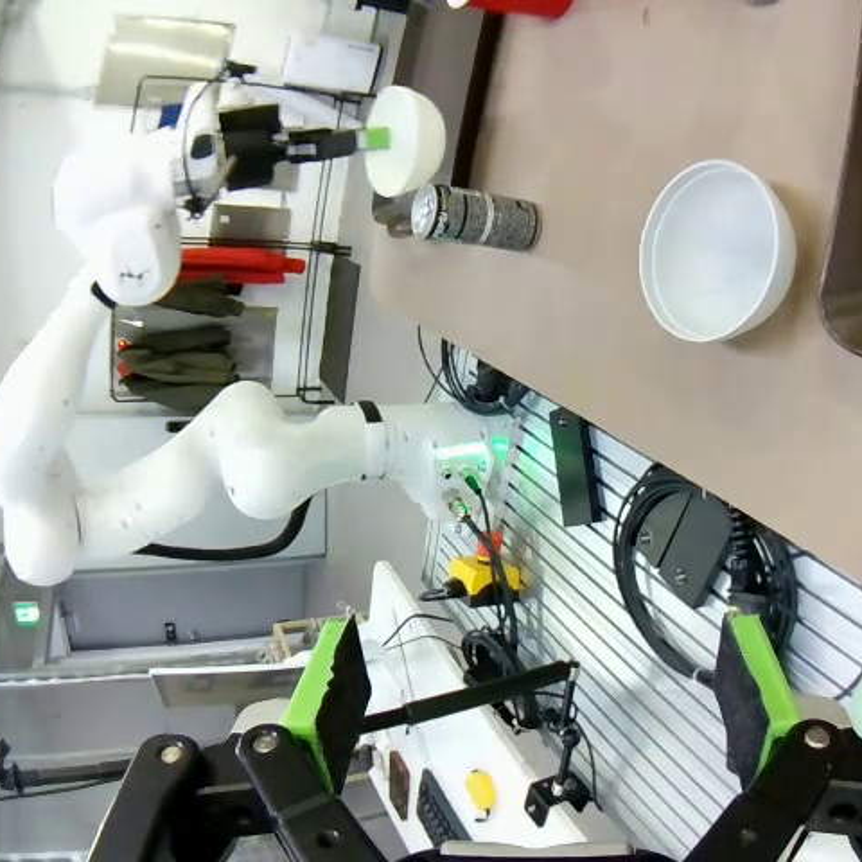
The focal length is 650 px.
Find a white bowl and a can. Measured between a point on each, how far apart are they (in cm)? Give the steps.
White bowl: at (719, 241), depth ≈ 41.9 cm
Can: at (451, 214), depth ≈ 56.4 cm
Gap across the image ≈ 21.1 cm
Depth gap = 56.4 − 41.9 = 14.5 cm
Straight-line distance = √(gap across the image² + depth gap²) = √(21.1² + 14.5²) = 25.6 cm
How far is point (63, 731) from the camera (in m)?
2.594
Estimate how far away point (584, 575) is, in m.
0.805
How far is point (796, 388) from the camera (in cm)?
37.8
